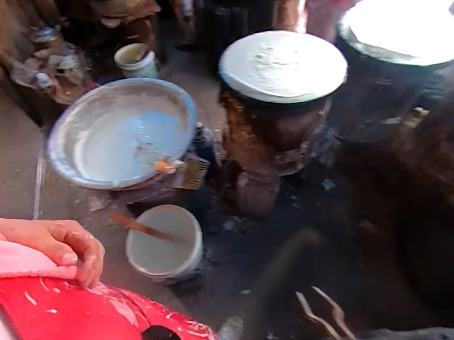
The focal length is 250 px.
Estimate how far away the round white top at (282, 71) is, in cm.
79.7
